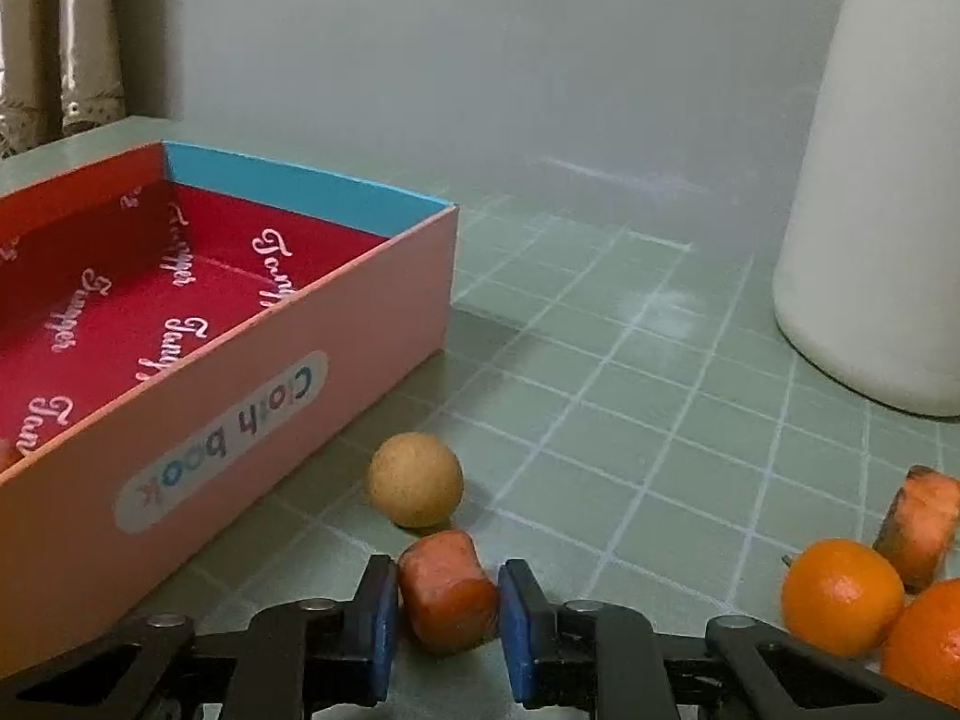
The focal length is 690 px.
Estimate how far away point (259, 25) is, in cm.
53.3
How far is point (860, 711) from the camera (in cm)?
6.1
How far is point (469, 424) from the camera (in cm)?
23.2
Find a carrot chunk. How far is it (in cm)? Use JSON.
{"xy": [447, 592], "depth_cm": 13.1}
